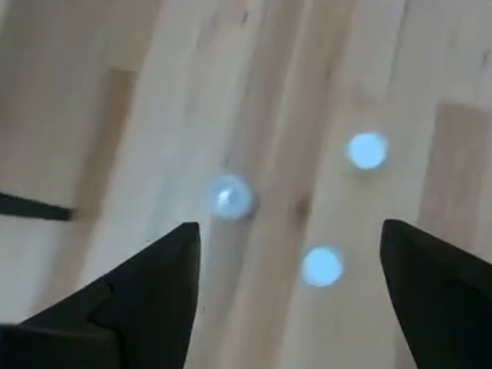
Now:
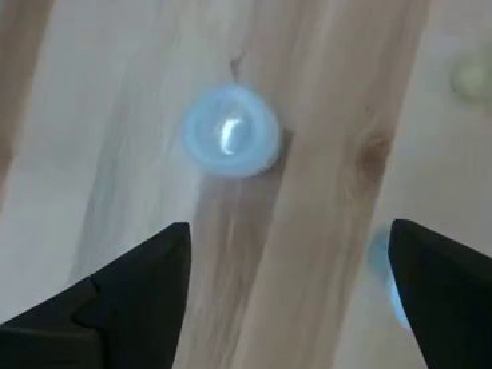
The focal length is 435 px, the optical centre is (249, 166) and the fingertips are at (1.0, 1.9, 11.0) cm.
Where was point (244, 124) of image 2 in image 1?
[233, 191]
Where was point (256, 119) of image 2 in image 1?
[239, 189]
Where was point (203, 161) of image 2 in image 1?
[214, 209]
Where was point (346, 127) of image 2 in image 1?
[288, 193]
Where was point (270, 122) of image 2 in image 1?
[247, 191]
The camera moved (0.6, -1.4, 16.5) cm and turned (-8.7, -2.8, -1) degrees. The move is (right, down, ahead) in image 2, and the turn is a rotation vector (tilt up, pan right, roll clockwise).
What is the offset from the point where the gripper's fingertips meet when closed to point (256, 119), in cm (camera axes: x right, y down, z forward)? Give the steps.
In image 1: (239, 189)
Lens distortion: small
Without the rotation = (239, 189) rotated by (8.7, 2.8, 1) degrees = (260, 123)
Shift in x = 260 - 256 = 4 px, too small to triangulate
Estimated depth ≈ 13.9 cm
Right of the camera = (x - centre x) · depth / focal length = (256 - 249) · 13.9 / 435 = 0.2 cm
Down from the camera = (y - centre y) · depth / focal length = (119 - 166) · 13.9 / 435 = -1.5 cm
Offset = (right, down, depth) - fingertips = (0.2, -1.5, 13.9) - (1.0, 1.9, 11.0) = (-0.8, -3.4, 2.9) cm
Between the fingers? no
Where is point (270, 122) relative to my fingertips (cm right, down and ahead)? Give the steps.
In image 1: (247, 191)
Lens distortion: small
Without the rotation = (247, 191) rotated by (8.7, 2.8, 1) degrees = (268, 125)
Shift in y = 125 - 122 = 3 px, too small to triangulate
Estimated depth ≈ 14.3 cm
Right of the camera = (x - centre x) · depth / focal length = (270 - 249) · 14.3 / 435 = 0.7 cm
Down from the camera = (y - centre y) · depth / focal length = (122 - 166) · 14.3 / 435 = -1.4 cm
Offset = (right, down, depth) - fingertips = (0.7, -1.4, 14.3) - (1.0, 1.9, 11.0) = (-0.3, -3.3, 3.3) cm
Between the fingers? no
